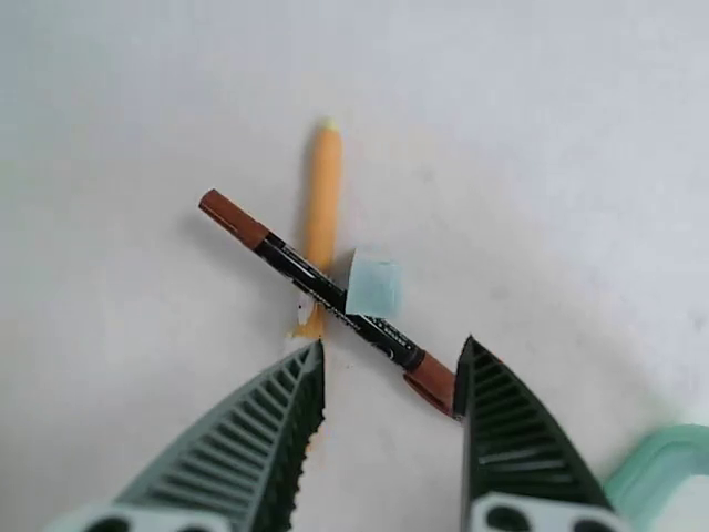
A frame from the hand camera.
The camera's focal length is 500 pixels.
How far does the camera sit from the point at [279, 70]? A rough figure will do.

0.20 meters

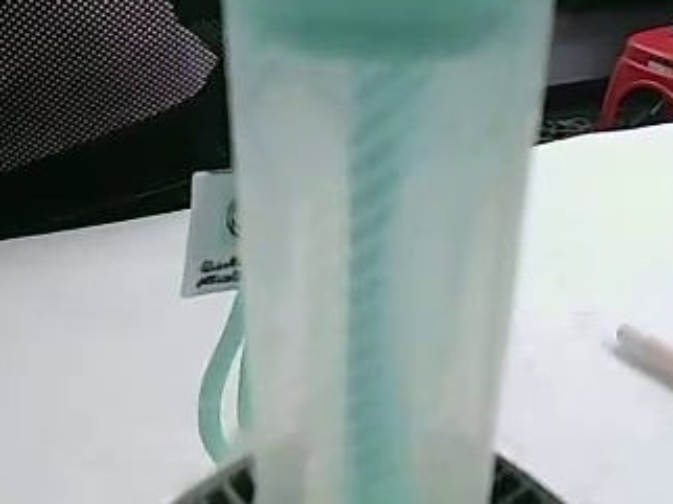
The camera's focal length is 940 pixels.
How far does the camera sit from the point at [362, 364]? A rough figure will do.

0.10 meters

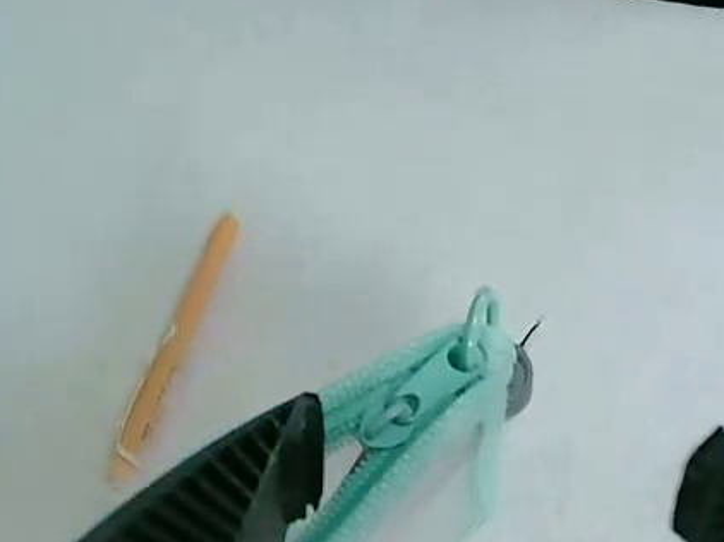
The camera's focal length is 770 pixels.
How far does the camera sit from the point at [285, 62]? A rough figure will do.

0.42 meters

